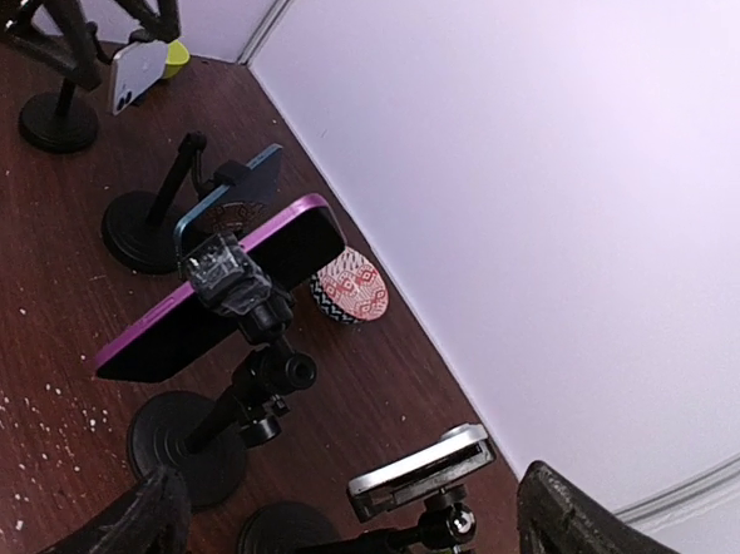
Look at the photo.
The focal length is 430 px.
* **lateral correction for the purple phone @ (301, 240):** left
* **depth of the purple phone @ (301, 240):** 206 mm
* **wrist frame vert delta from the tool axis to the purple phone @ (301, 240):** up 15 mm
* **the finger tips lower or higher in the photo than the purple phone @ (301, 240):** lower
